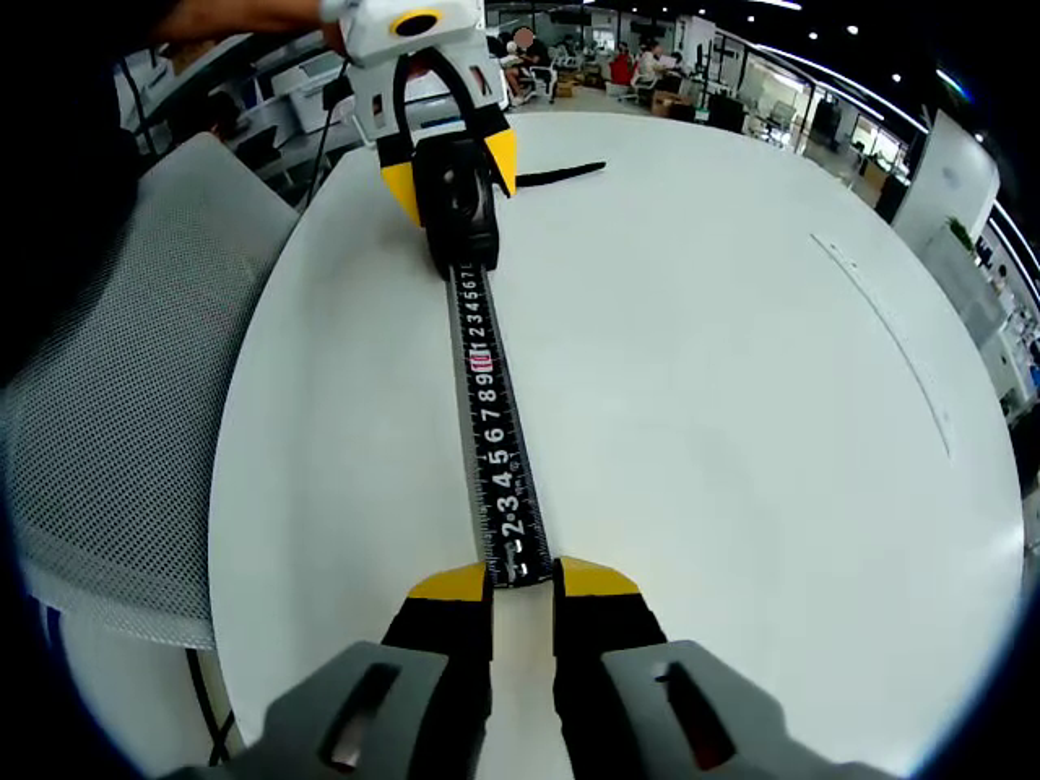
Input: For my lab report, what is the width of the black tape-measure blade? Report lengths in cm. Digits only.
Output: 2.5
